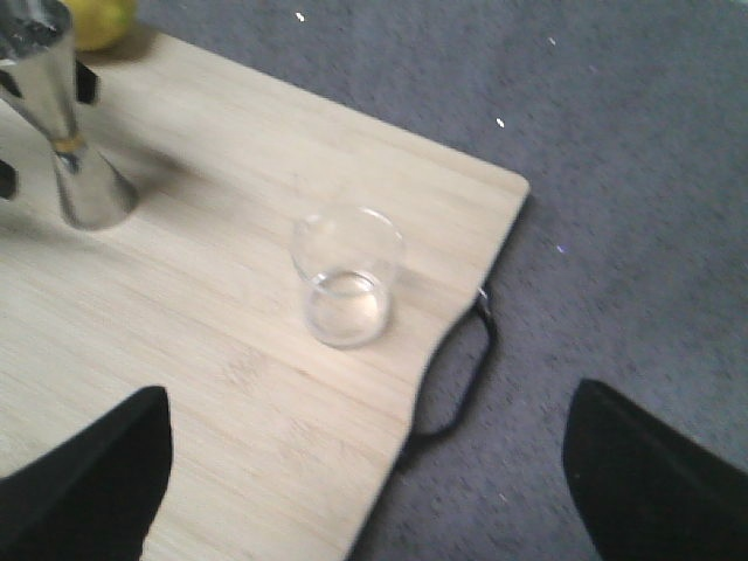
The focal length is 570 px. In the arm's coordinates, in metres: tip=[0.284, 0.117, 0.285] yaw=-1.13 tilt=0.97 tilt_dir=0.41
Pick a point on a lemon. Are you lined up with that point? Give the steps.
Lemon: pixel (102, 22)
Going straight down, the gripper lands at: (370, 552)
Offset right in the picture ≈ -0.161 m
Offset up in the picture ≈ 0.293 m
Picture right, in the arm's axes = (cos(yaw), sin(yaw)) = (cos(-1.13), sin(-1.13)) = (0.427, -0.904)
Picture up, in the arm's axes = (-sin(yaw), cos(yaw)) = (0.904, 0.427)
Move = offset right · picture right + offset up · picture up = -0.161 · (0.427, -0.904) + 0.293 · (0.904, 0.427) = (0.196, 0.271) m
Goal = tip + move = (0.284, 0.117) + (0.196, 0.271) = (0.480, 0.388) m
Length of the move = √(0.196² + 0.271²) = 0.334 m
Lined up (within 0.02 m)? 0.334 ≥ 0.02, so no
